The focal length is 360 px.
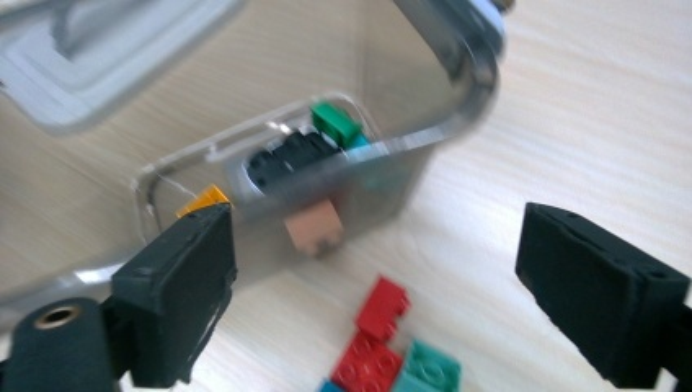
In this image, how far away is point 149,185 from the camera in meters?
0.280

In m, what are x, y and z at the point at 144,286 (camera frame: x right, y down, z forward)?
(-0.035, 0.016, 0.061)

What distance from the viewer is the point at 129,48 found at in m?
0.338

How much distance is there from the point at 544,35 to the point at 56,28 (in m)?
0.454

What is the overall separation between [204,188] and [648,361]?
270 millimetres

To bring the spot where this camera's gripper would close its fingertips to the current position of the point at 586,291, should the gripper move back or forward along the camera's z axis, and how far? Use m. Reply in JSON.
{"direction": "back", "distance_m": 0.041}

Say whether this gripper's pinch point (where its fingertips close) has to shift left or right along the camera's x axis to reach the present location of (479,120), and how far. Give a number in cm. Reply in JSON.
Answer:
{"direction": "right", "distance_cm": 4.4}

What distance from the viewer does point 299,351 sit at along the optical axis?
0.223 meters

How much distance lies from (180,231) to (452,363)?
0.186 meters

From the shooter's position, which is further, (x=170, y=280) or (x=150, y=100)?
(x=150, y=100)

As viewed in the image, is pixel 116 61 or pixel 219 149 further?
pixel 116 61

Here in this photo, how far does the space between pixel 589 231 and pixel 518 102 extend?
0.252 meters

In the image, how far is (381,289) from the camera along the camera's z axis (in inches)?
8.07

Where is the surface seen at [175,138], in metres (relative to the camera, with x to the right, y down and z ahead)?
(-0.143, -0.050, 0.299)

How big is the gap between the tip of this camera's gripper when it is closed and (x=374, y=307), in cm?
10.4

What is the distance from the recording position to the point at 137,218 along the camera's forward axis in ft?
0.883

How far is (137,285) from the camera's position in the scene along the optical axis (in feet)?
0.200

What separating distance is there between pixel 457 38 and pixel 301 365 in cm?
20.1

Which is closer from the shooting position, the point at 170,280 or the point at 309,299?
the point at 170,280

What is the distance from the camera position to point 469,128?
0.449ft

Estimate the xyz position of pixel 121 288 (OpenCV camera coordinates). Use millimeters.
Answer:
(-39, 16, 61)

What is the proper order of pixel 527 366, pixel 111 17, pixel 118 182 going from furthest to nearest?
pixel 111 17 > pixel 118 182 > pixel 527 366

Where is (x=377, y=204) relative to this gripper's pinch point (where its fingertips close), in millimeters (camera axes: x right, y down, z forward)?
(12, -3, 110)

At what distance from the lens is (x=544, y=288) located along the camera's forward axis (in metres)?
0.085

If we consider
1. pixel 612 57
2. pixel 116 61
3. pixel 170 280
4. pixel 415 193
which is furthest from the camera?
pixel 116 61

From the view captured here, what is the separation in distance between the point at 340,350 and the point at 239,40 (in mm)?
295

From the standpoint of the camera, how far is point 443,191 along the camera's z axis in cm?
26.4
